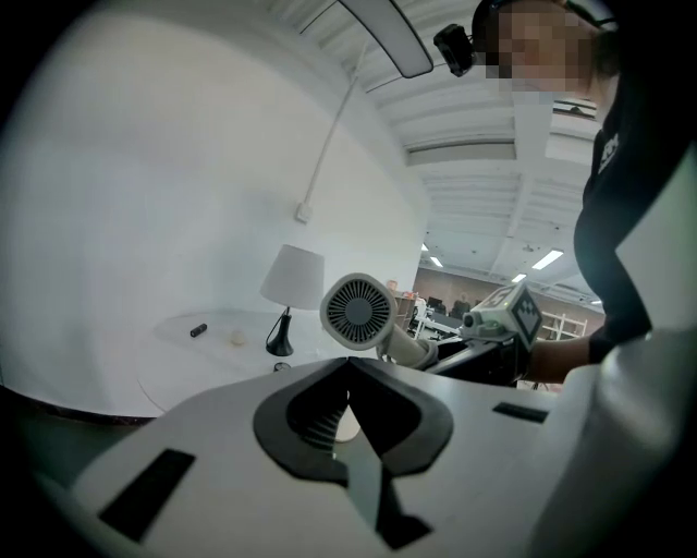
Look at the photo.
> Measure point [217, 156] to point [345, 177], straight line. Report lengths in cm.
79.9 cm
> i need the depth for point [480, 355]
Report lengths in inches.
5.2 in
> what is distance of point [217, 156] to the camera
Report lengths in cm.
51.1 cm
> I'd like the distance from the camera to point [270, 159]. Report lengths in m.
0.683 m
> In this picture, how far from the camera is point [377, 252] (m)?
1.498 m
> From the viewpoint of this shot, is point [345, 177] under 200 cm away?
Yes
